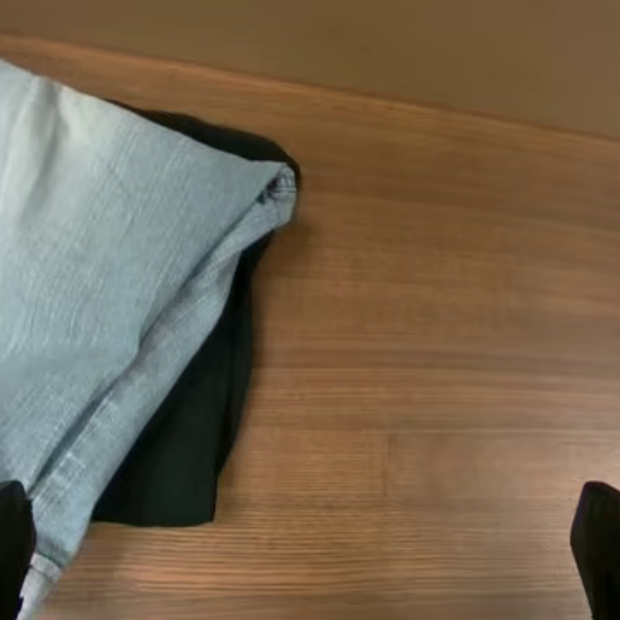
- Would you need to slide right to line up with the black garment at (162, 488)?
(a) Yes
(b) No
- (b) No
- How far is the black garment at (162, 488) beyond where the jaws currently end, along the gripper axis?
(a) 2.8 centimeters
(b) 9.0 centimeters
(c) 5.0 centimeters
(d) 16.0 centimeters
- (d) 16.0 centimeters
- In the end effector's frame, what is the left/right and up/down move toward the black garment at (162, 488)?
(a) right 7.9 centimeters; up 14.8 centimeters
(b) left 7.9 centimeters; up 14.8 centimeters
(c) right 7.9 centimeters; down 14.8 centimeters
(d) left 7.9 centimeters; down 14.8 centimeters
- (d) left 7.9 centimeters; down 14.8 centimeters
